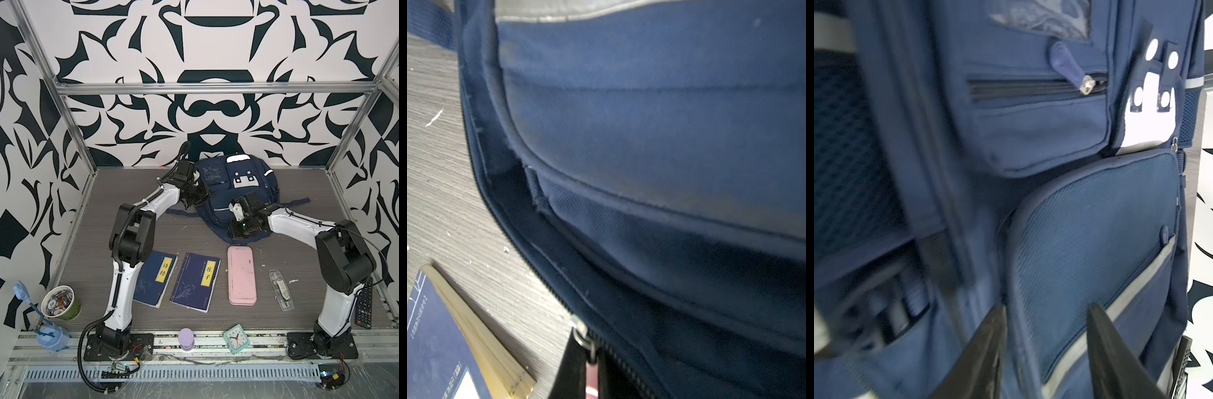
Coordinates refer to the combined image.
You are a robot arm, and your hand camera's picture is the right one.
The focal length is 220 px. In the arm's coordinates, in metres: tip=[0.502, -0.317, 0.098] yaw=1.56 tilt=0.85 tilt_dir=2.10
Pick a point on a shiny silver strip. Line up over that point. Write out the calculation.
Shiny silver strip: at (1135, 287)
Going straight down, the gripper lands at: (1008, 298)
Error right in the picture ≈ 0.128 m
Error up in the picture ≈ -0.034 m (measured parallel to the ground, though from here the point appears above the landing spot)
Picture right, in the arm's axes = (cos(yaw), sin(yaw)) = (cos(1.56), sin(1.56)) = (0.011, 1.000)
Picture up, in the arm's axes = (-sin(yaw), cos(yaw)) = (-1.000, 0.011)
Move = error right × picture right + error up × picture up = 0.128 × (0.011, 1.000) + (-0.034) × (-1.000, 0.011) = (0.035, 0.128) m
Target = tip + move = (0.502, -0.317) + (0.035, 0.128) = (0.537, -0.189) m
Distance to move = √(0.035² + 0.128²) = 0.133 m
Lined up to begin with (within 0.02 m)? 0.133 ≥ 0.02, so no
